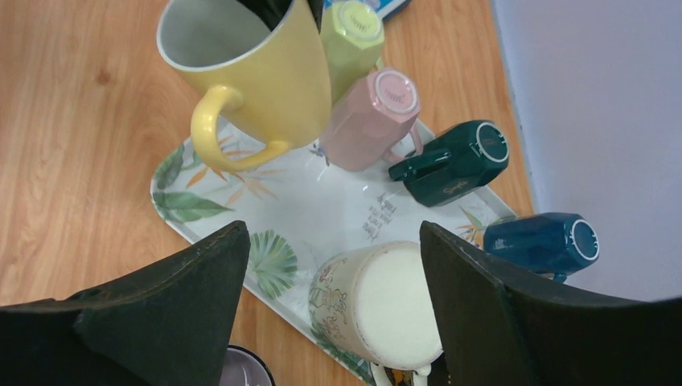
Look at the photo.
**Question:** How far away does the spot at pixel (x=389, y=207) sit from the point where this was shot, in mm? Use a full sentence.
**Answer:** In camera coordinates, the spot at pixel (x=389, y=207) has a depth of 429 mm.

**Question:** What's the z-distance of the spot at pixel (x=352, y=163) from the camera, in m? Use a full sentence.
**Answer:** From the lens, the spot at pixel (x=352, y=163) is about 0.403 m away.

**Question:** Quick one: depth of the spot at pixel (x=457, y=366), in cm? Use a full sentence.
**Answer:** From where the picture was taken, the spot at pixel (x=457, y=366) is about 10.5 cm away.

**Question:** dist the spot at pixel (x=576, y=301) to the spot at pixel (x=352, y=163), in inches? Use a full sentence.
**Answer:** The distance of the spot at pixel (x=576, y=301) from the spot at pixel (x=352, y=163) is about 13.5 in.

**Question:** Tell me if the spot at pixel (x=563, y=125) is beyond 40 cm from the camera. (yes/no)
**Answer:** Yes.

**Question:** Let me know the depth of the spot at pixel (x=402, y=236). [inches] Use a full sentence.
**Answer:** The estimated depth of the spot at pixel (x=402, y=236) from the camera is 16.7 in.

